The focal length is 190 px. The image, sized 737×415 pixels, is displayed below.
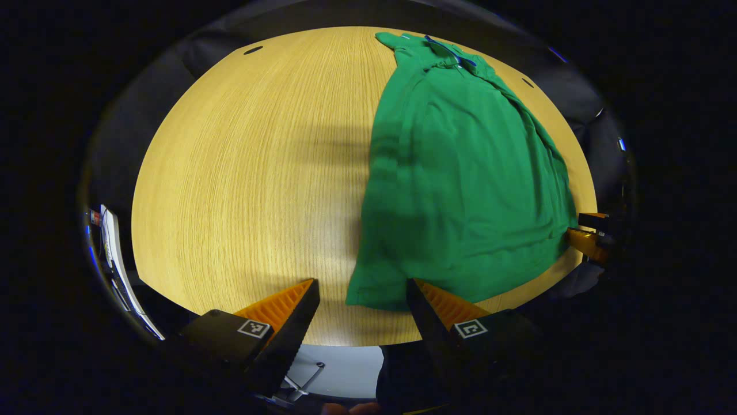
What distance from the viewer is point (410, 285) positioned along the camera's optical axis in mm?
146

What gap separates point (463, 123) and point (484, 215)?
0.464 feet

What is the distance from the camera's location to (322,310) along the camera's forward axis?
0.146m

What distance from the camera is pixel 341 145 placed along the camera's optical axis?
6.85 inches

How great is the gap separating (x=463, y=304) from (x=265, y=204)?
0.612 ft

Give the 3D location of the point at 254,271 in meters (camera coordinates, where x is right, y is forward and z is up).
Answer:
(-0.108, 0.143, -0.067)

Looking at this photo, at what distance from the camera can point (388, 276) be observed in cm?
15.4

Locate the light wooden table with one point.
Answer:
(242,173)

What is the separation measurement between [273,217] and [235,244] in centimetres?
5.3

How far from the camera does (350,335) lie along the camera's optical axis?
0.145m

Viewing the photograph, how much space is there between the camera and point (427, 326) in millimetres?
93

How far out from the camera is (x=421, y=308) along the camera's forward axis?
112 millimetres

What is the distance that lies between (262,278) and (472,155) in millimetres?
275

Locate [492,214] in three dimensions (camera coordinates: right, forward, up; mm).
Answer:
(146, 178, -7)

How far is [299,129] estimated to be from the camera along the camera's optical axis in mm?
171
